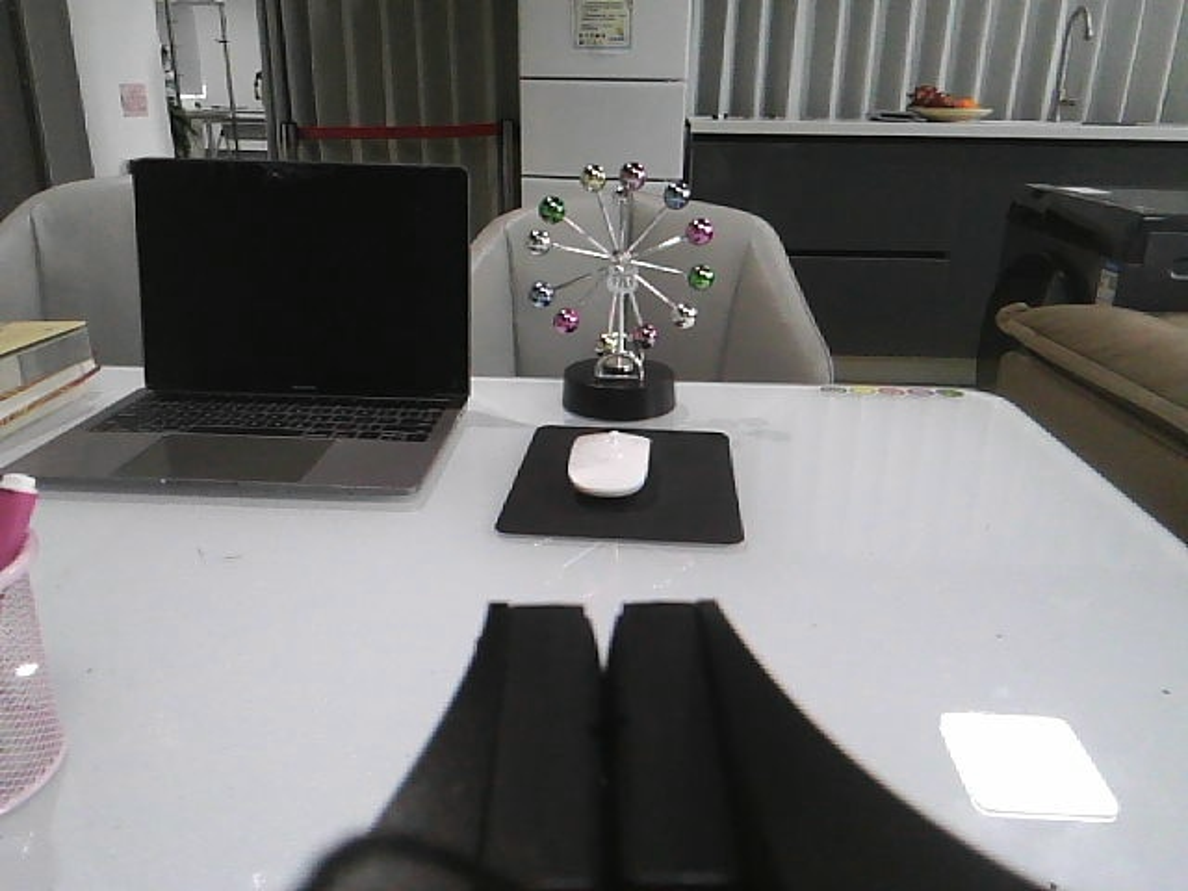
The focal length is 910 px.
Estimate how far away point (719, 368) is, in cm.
104.5
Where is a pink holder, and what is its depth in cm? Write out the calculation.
Pixel: (30, 728)
Edge pixels: (32, 533), (32, 793)
Size in the image = 793 − 533 = 260 px
Real size ≈ 10.5 cm
Depth = focal length × real size / size in the image = 910 × 10.5 / 260 = 36.8 cm
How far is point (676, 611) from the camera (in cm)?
11.6
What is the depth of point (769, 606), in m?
0.52
